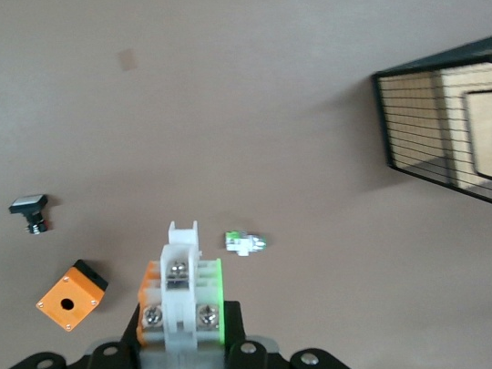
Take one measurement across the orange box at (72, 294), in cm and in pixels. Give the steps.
Actual size ≈ 7.3 cm
Edge pixels: (57, 280), (90, 312)
Apparent size = √((90 − 57)² + (312 − 280)²) = 46 px
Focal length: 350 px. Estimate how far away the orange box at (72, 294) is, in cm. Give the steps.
Depth = focal length × actual size ÷ apparent size = 350 × 7.3 ÷ 46 = 55.5 cm
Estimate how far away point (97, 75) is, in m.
0.54
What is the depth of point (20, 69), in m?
0.54
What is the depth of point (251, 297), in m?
0.65
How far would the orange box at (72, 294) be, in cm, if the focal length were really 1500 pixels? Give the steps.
Depth = focal length × actual size ÷ apparent size = 1500 × 7.3 ÷ 46 = 238.0 cm
